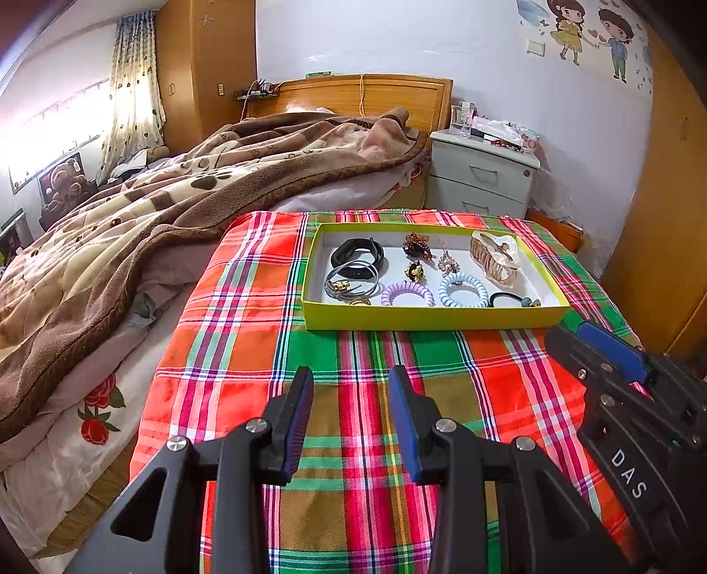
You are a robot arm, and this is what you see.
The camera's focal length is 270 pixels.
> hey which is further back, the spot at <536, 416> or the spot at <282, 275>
the spot at <282, 275>
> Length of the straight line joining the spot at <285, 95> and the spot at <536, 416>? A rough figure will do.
198 centimeters
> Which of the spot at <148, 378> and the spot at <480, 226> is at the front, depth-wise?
the spot at <148, 378>
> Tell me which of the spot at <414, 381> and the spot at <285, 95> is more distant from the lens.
the spot at <285, 95>
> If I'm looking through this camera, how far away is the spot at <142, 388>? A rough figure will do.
31 centimeters
